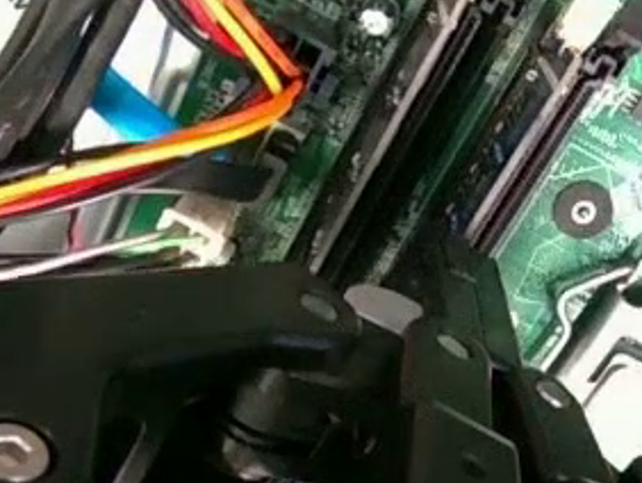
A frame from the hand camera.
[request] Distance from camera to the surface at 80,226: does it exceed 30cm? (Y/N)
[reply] N
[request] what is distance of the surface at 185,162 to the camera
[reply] 14.2cm
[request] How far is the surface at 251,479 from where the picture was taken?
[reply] 11.4cm
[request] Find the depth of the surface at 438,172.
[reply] 17.5cm
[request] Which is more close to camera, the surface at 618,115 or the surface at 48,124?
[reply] the surface at 48,124
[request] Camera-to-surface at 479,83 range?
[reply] 16.9cm
